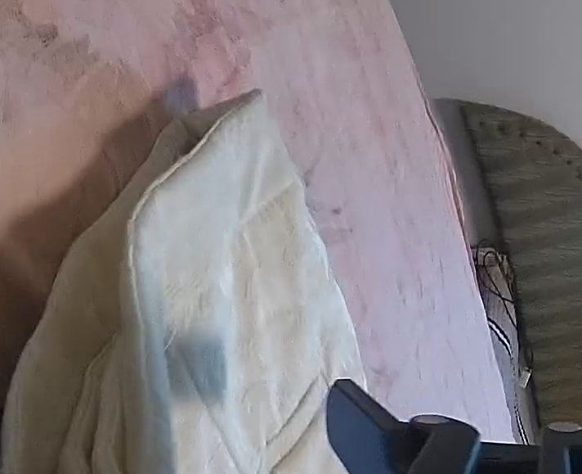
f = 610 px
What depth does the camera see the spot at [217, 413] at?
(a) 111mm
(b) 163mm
(b)

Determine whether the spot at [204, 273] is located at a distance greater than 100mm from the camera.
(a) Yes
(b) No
(a)

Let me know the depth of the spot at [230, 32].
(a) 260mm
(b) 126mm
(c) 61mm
(a)

